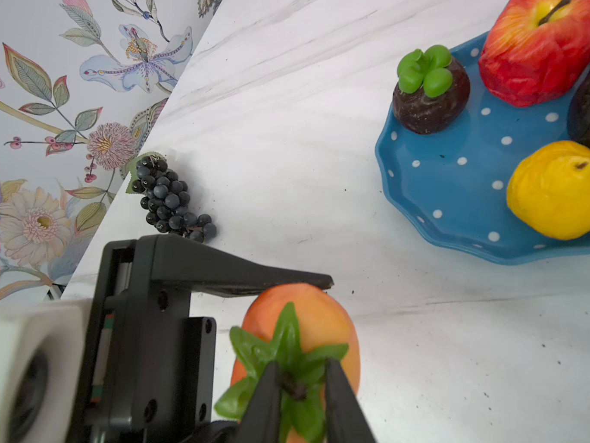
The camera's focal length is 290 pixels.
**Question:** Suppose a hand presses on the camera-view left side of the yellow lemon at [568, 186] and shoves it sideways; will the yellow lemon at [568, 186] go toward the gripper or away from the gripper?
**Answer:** away from the gripper

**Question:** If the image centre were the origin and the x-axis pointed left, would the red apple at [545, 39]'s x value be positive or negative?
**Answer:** negative

